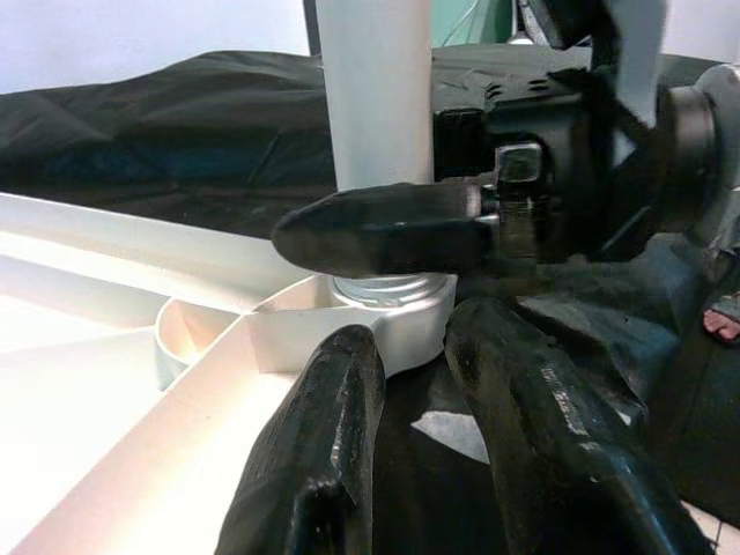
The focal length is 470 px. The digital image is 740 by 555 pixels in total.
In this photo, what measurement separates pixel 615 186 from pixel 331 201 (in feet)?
0.263

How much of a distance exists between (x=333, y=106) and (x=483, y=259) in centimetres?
7.0

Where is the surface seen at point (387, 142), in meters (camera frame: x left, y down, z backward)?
(-0.004, -0.043, -0.150)

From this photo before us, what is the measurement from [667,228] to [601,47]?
0.057 m

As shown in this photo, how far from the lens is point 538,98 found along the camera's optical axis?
0.133 meters

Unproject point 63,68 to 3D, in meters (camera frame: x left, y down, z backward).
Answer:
(0.387, -0.258, -0.578)

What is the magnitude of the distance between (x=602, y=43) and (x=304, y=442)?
126 mm

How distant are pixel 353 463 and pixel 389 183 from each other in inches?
4.30

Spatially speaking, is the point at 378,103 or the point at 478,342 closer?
the point at 478,342

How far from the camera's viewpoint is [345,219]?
0.440 ft

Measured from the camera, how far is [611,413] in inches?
2.50

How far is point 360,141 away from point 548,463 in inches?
4.60

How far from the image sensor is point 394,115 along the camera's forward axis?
14.6cm

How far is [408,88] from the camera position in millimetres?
144

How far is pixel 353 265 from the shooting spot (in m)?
0.139

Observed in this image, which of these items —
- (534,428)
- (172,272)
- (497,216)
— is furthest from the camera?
(172,272)

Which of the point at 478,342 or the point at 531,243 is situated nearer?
the point at 478,342

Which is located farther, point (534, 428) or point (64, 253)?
point (64, 253)

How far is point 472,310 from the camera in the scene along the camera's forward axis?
9.3 centimetres

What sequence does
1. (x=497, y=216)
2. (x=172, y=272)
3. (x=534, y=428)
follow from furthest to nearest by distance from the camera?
(x=172, y=272) → (x=497, y=216) → (x=534, y=428)

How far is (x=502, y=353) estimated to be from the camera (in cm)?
7.5

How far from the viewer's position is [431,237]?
0.427 feet

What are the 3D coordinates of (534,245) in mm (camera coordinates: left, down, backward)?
(-45, -9, -133)
